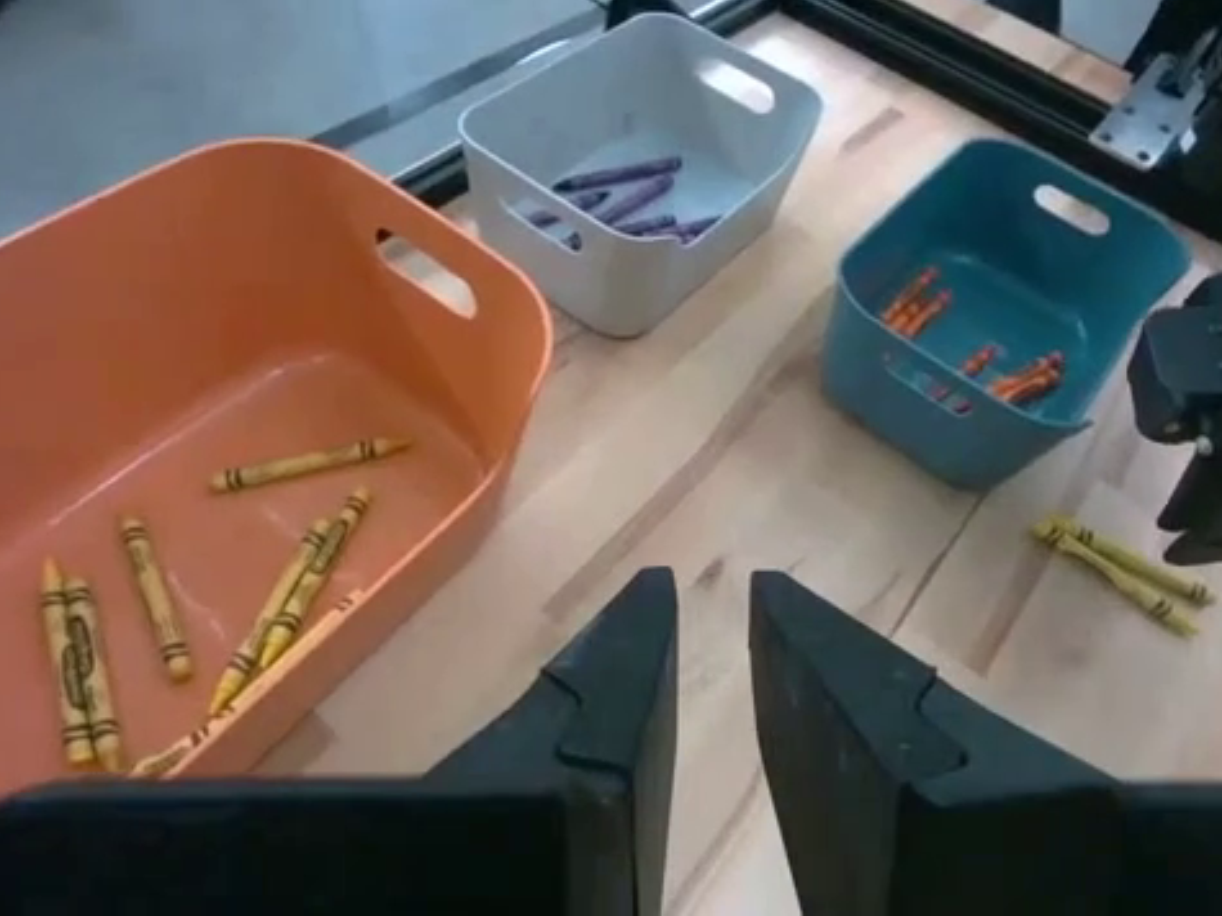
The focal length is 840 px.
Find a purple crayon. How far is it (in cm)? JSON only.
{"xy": [623, 173], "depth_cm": 55.0}
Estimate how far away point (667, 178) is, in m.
0.554
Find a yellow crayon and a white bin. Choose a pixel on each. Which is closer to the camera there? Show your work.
Yellow crayon: pixel (137, 541), depth ≈ 36.1 cm
White bin: pixel (659, 93), depth ≈ 56.3 cm
Comparison: 36.1 < 56.3
Closer to the camera: yellow crayon
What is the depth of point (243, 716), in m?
0.267
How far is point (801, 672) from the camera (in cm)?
8.2
